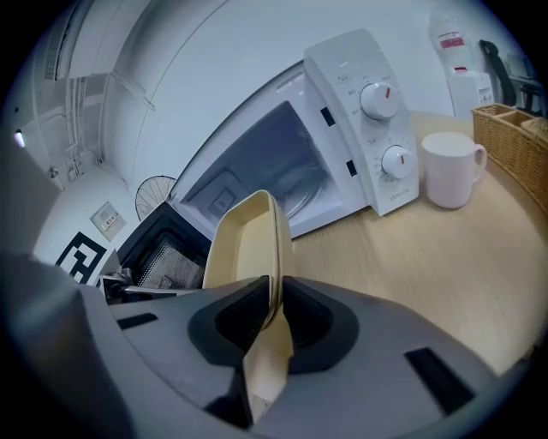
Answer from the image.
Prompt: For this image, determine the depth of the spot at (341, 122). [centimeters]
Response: I'd estimate 13.0 cm.

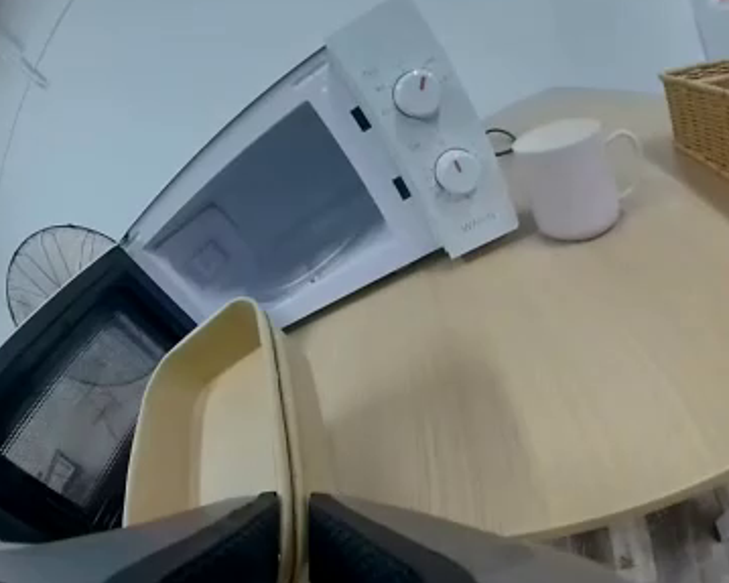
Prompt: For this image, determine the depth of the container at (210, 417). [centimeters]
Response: I'd estimate 17.2 cm.

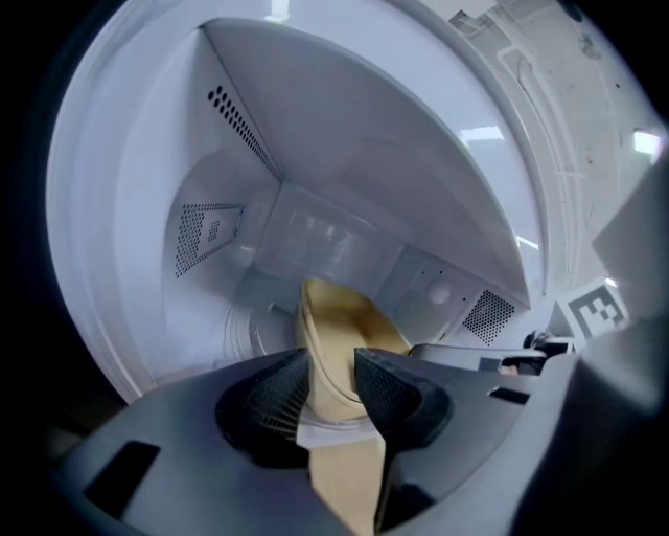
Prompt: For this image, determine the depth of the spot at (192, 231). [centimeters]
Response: I'd estimate 9.9 cm.

